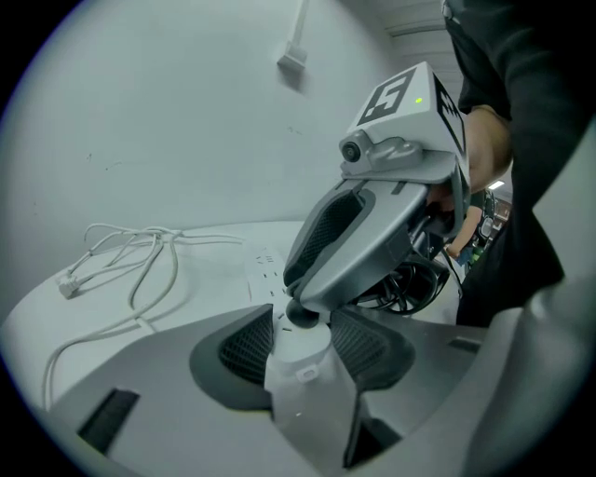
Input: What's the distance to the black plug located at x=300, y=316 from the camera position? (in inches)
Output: about 3.9 inches
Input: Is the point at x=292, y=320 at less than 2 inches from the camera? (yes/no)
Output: no
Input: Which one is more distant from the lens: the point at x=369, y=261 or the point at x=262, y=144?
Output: the point at x=262, y=144
